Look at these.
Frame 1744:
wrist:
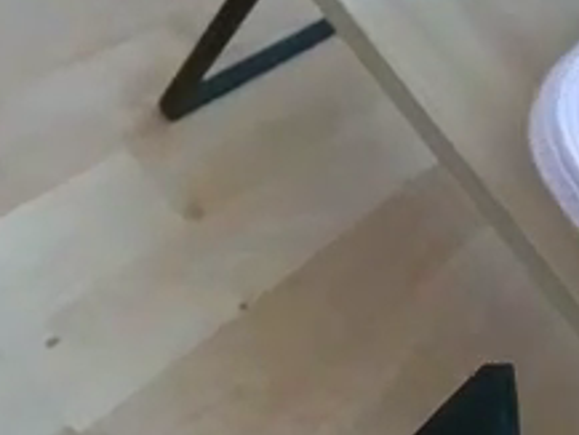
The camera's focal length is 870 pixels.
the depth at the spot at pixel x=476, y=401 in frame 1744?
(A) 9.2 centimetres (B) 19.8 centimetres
(A)
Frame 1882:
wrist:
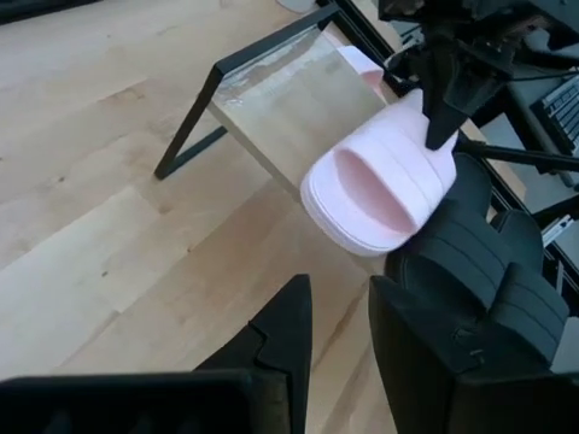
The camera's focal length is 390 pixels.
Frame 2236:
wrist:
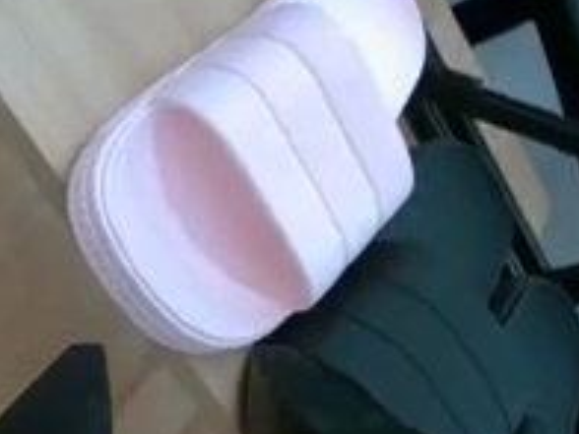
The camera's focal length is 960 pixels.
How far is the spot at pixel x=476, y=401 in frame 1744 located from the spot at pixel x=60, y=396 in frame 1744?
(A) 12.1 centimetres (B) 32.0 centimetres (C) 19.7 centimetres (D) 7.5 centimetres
(B)
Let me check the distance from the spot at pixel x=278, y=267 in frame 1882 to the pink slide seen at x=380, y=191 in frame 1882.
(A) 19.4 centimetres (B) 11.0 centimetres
(A)
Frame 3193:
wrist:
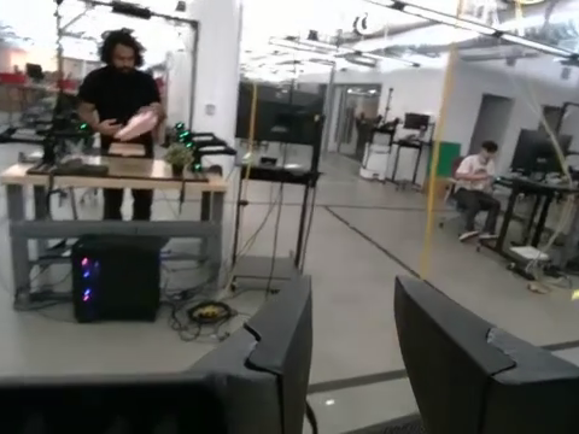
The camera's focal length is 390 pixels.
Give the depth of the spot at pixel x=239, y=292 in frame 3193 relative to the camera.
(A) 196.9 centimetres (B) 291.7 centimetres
(B)
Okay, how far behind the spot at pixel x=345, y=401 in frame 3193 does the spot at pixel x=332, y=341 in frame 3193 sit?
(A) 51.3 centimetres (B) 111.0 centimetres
(A)
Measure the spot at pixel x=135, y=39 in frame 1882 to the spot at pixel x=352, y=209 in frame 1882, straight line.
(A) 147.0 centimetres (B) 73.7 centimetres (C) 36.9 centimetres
(C)
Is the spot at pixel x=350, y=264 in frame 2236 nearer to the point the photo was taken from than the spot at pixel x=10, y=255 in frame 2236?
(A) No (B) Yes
(B)
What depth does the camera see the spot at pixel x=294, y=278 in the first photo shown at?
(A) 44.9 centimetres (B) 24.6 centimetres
(A)
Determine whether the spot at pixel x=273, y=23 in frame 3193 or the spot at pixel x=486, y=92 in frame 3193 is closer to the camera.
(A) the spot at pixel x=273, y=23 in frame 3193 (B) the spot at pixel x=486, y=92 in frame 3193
(A)
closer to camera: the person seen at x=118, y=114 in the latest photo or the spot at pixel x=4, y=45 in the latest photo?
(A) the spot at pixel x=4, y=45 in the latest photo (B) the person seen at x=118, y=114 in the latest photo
(B)
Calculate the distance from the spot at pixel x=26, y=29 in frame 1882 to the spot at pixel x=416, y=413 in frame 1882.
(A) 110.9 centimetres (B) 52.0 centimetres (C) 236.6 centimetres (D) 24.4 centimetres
(B)
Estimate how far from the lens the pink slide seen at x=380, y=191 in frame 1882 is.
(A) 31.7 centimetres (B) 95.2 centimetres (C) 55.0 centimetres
(A)
